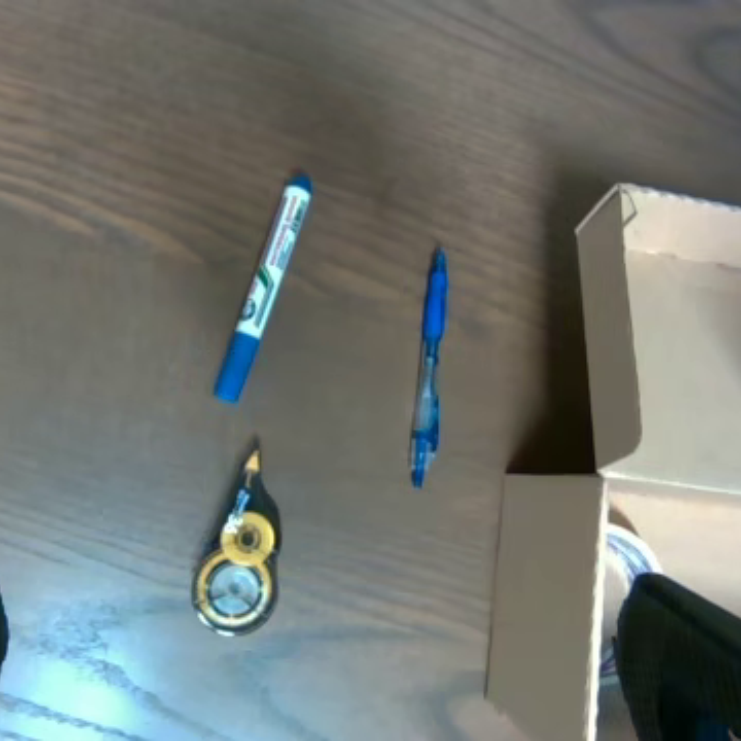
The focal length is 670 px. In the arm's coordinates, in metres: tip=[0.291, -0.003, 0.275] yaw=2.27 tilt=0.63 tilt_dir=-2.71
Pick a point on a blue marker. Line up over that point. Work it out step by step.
Blue marker: at (266, 280)
Where the gripper would land: (205, 507)
Gap right in the image ≈ 0.030 m
Gap up in the image ≈ 0.128 m
Image right, in the arm's axes = (cos(yaw), sin(yaw)) = (cos(2.27), sin(2.27)) = (-0.644, 0.765)
Image up, in the arm's axes = (-sin(yaw), cos(yaw)) = (-0.765, -0.644)
Move = gap right · image right + gap up · image up = 0.030 · (-0.644, 0.765) + 0.128 · (-0.765, -0.644) = (-0.117, -0.059) m
Target = tip + move = (0.291, -0.003) + (-0.117, -0.059) = (0.174, -0.062) m
Distance to move = √((-0.117)² + (-0.059)²) = 0.131 m
Lined up before the move (within 0.02 m)? 0.131 ≥ 0.02, so no
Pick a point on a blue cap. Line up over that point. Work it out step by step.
Blue cap: at (233, 371)
Where the gripper would land: (205, 507)
Gap right in the image ≈ 0.013 m
Gap up in the image ≈ 0.076 m
Image right, in the arm's axes = (cos(yaw), sin(yaw)) = (cos(2.27), sin(2.27)) = (-0.644, 0.765)
Image up, in the arm's axes = (-sin(yaw), cos(yaw)) = (-0.765, -0.644)
Move = gap right · image right + gap up · image up = 0.013 · (-0.644, 0.765) + 0.076 · (-0.765, -0.644) = (-0.067, -0.039) m
Target = tip + move = (0.291, -0.003) + (-0.067, -0.039) = (0.224, -0.042) m
Distance to move = √((-0.067)² + (-0.039)²) = 0.078 m
Lined up before the move (within 0.02 m)? 0.078 ≥ 0.02, so no
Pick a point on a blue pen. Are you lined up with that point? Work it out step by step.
Blue pen: at (435, 297)
Where the gripper would land: (205, 507)
Gap right in the image ≈ 0.134 m
Gap up in the image ≈ 0.125 m
Image right, in the arm's axes = (cos(yaw), sin(yaw)) = (cos(2.27), sin(2.27)) = (-0.644, 0.765)
Image up, in the arm's axes = (-sin(yaw), cos(yaw)) = (-0.765, -0.644)
Move = gap right · image right + gap up · image up = 0.134 · (-0.644, 0.765) + 0.125 · (-0.765, -0.644) = (-0.182, 0.022) m
Target = tip + move = (0.291, -0.003) + (-0.182, 0.022) = (0.109, 0.019) m
Distance to move = √((-0.182)² + 0.022²) = 0.183 m
Lined up (within 0.02 m)? 0.183 ≥ 0.02, so no
